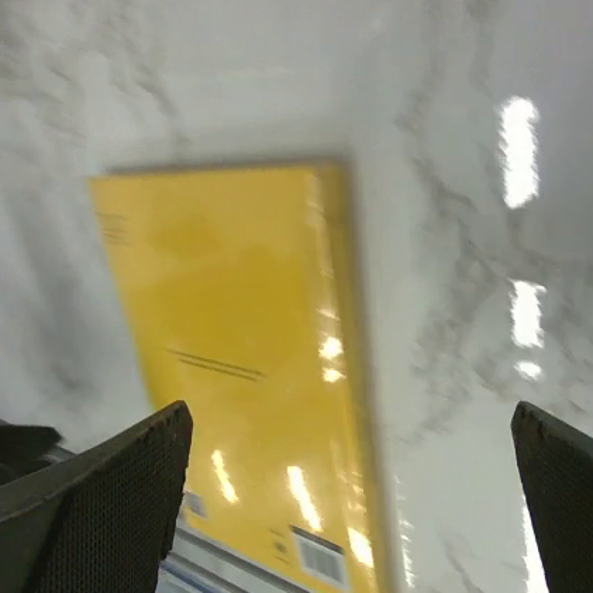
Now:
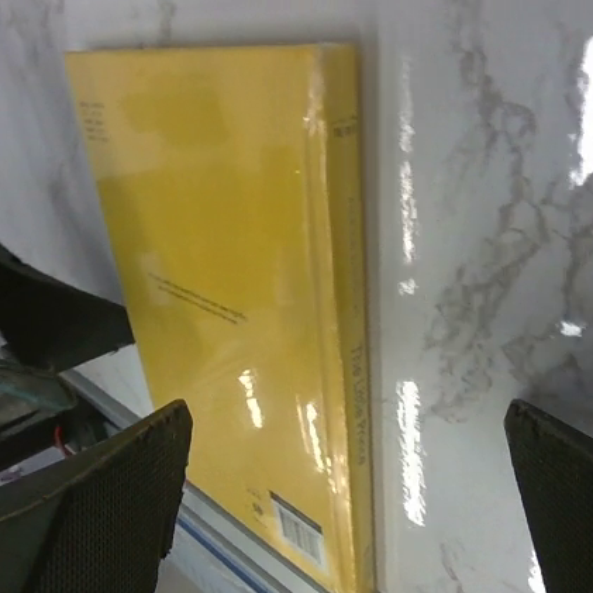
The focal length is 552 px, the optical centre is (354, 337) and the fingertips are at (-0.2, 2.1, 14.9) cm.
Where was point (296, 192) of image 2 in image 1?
[301, 275]
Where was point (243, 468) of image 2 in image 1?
[265, 509]
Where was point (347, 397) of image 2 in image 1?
[359, 431]
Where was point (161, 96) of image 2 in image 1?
[182, 208]
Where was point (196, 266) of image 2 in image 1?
[217, 339]
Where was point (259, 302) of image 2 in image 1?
[276, 361]
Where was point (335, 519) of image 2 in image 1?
[354, 538]
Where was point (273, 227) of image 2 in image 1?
[287, 301]
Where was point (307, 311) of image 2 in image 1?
[320, 364]
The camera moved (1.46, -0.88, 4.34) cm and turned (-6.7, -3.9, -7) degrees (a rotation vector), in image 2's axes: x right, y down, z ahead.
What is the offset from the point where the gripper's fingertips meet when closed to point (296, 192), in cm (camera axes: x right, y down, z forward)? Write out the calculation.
In image 1: (301, 275)
Lens distortion: small
With the camera's turn undone = (301, 275) rotated by (6.7, 3.9, 7) degrees = (350, 205)
Parallax in x = 350 - 296 = 54 px
Pixels from centre = 350 - 354 = -4 px
Depth = (focal length * move right - pixels from centre * move ahead) / parallax = (552 * 1.46 - (-4) * 4.34) / 54 = (805.92 - (-17.36)) / 54 = 823.28 / 54 = 15.2 cm
Right of the camera = (x - centre x) * depth / focal length = (296 - 354) * 15.2 / 552 = -1.6 cm
Down from the camera = (y - centre y) * depth / focal length = (192 - 337) * 15.2 / 552 = -4.0 cm
Offset = (right, down, depth) - fingertips = (-1.6, -4.0, 15.2) - (-0.2, 2.1, 14.9) = (-1.4, -6.1, 0.3) cm
If I closed now, would that point be between the fingertips? no
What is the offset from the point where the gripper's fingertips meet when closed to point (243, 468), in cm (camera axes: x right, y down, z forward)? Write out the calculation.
In image 1: (265, 509)
Lens distortion: small
With the camera's turn undone = (265, 509) rotated by (6.7, 3.9, 7) degrees = (289, 430)
Parallax in x = 289 - 243 = 46 px
Pixels from centre = 289 - 354 = -65 px
Depth = (focal length * move right - pixels from centre * move ahead) / parallax = (552 * 1.46 - (-65) * 4.34) / 46 = (805.92 - (-282.1)) / 46 = 1088.02 / 46 = 23.7 cm
Right of the camera = (x - centre x) * depth / focal length = (243 - 354) * 23.7 / 552 = -4.8 cm
Down from the camera = (y - centre y) * depth / focal length = (468 - 337) * 23.7 / 552 = 5.6 cm
Offset = (right, down, depth) - fingertips = (-4.8, 5.6, 23.7) - (-0.2, 2.1, 14.9) = (-4.6, 3.5, 8.8) cm
If I closed now, would that point be between the fingertips? no
